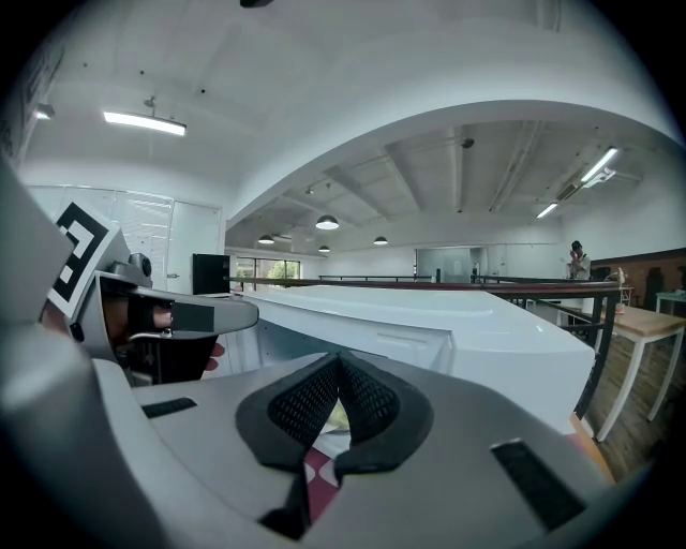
Query: I need to know: is the microwave at (429, 321) over 60 mm from the camera? Answer yes or no.
Result: Yes
Query: How far from the camera would you say the spot at pixel (324, 323) is?
Result: 172 mm
Query: Find the distance between the spot at pixel (279, 176) and the camera.
Result: 1781 mm
Query: Find which of the spot at pixel (444, 360) and the spot at pixel (224, 177) lies farther from the camera.
Result: The spot at pixel (224, 177)
Query: Along the viewing direction, how far away is the spot at pixel (251, 342)?
Result: 300 mm
Query: Depth to the spot at pixel (268, 311), please.
Result: 232 mm
Query: What's the distance to the spot at pixel (224, 218) from the camera position?
Result: 2786 mm
